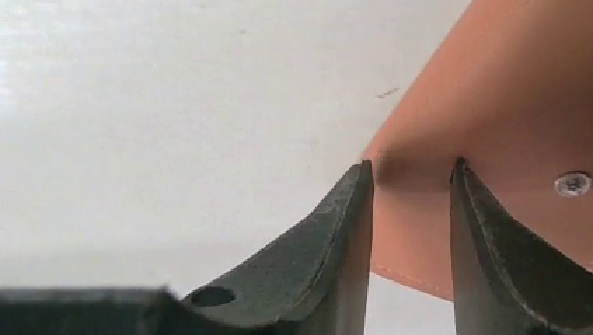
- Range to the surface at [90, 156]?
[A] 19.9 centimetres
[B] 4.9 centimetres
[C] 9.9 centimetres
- A
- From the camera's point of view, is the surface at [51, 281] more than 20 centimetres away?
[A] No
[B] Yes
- B
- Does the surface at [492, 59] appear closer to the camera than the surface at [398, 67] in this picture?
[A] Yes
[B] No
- A
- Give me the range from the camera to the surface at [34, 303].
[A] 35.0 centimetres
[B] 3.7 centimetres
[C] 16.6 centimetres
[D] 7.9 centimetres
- B
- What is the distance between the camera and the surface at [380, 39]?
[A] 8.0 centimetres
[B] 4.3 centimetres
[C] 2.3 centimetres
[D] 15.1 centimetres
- D
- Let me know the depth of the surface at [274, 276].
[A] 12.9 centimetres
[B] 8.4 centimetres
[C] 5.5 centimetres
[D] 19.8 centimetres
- B
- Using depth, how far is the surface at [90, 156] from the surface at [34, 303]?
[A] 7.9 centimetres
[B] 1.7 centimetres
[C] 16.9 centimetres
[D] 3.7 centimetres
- C
